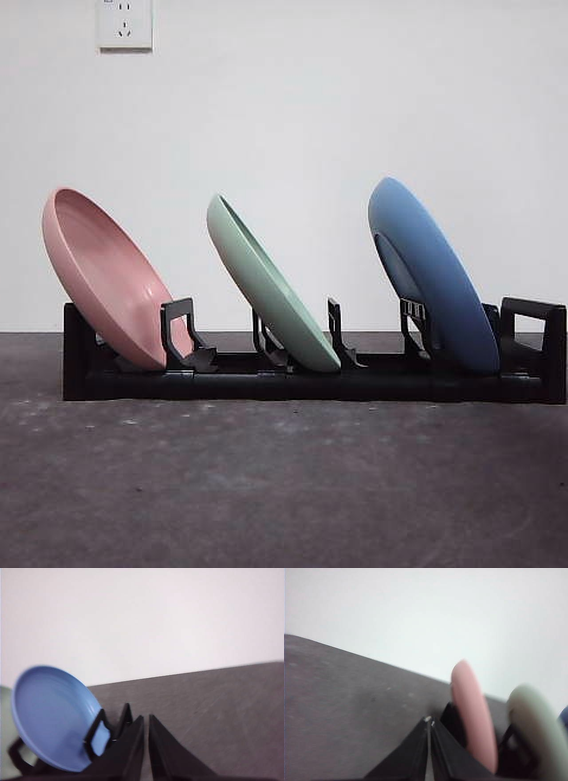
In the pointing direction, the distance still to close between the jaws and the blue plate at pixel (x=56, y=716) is two hundred five millimetres.
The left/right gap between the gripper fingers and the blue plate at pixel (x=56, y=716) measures one hundred sixty-one millimetres left.
